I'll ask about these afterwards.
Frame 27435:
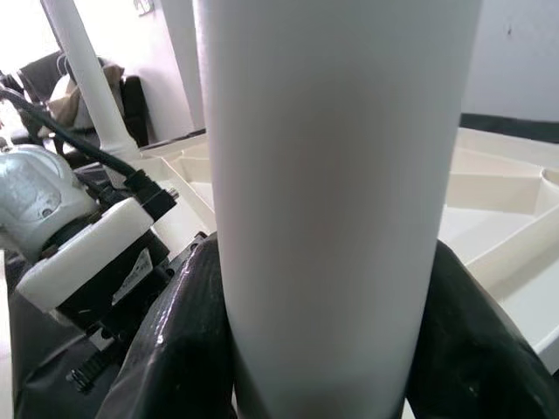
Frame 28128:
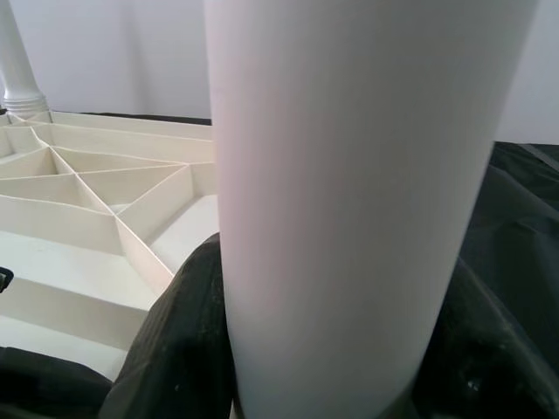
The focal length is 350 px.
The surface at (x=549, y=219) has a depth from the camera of 0.332 metres.
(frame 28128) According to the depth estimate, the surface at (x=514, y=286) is 0.252 metres from the camera.
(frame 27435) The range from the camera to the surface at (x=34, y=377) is 0.238 metres.
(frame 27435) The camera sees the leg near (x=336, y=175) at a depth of 0.054 metres.
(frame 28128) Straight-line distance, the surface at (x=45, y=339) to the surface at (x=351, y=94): 0.224 metres.
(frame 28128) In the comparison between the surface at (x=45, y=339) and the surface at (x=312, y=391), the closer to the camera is the surface at (x=312, y=391).
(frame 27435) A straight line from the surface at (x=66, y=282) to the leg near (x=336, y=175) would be 0.119 metres long.
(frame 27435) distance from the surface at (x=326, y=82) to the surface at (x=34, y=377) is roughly 0.286 metres
